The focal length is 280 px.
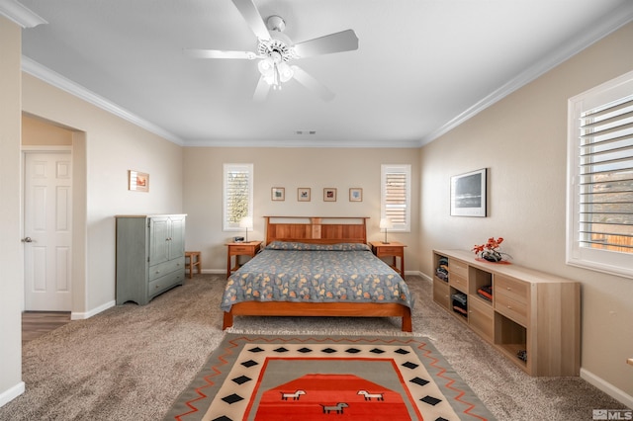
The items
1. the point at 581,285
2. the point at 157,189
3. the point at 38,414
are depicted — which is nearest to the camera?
the point at 38,414

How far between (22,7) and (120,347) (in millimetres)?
2946

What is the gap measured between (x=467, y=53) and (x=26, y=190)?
5508mm

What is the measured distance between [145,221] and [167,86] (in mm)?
1934

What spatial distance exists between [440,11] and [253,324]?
353 centimetres

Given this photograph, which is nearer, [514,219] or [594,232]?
[594,232]

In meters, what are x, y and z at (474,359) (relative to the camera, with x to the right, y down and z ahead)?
(1.47, 1.38, 2.60)

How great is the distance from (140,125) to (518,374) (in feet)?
19.1

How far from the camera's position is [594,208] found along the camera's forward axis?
2219 millimetres

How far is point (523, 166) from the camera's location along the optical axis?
2.98m

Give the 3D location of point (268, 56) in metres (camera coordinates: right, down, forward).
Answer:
(-0.37, -1.18, 2.15)

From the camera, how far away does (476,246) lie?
3.70 meters

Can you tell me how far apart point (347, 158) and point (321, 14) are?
154 inches

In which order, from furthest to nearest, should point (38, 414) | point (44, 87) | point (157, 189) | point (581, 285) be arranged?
1. point (157, 189)
2. point (44, 87)
3. point (581, 285)
4. point (38, 414)

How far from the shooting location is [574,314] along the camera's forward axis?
2311mm

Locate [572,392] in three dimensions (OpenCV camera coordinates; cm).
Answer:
(193, 138, 212)

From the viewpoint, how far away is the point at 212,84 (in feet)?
10.7

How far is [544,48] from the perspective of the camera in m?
2.49

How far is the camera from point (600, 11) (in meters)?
2.01

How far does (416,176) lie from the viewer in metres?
5.90

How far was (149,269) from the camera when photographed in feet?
13.5

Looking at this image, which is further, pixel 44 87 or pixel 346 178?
pixel 346 178

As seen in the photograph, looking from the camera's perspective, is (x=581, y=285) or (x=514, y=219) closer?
(x=581, y=285)
